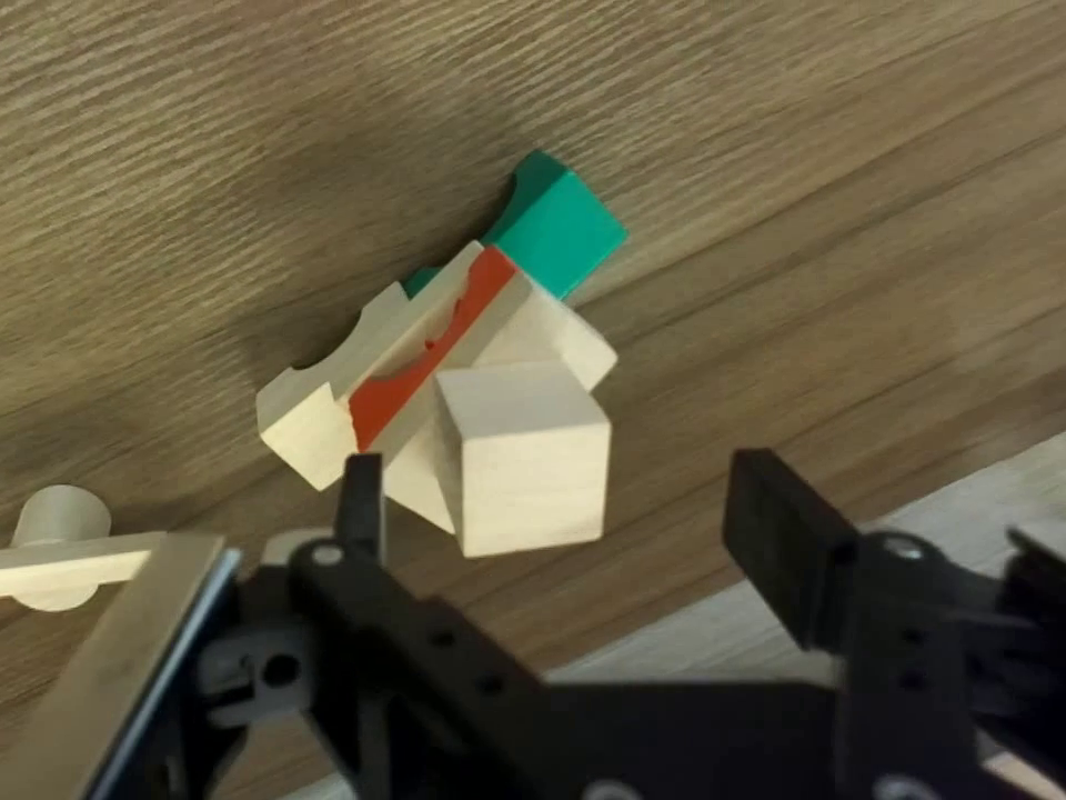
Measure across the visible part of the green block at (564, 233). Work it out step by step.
Actual size ≈ 3.4 cm
Edge pixels: (512, 195), (602, 262)
Size in the image = √((602 - 512)² + (262 - 195)²) = 112 px
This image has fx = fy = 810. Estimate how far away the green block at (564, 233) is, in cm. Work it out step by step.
Distance from the camera = focal length × actual size / size in the image = 810 × 3.4 / 112 = 24.6 cm
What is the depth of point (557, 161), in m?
0.241
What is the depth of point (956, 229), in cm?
30.3
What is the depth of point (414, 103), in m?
0.244
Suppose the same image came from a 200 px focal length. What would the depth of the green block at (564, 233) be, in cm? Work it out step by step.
Distance from the camera = focal length × actual size / size in the image = 200 × 3.4 / 112 = 6.1 cm
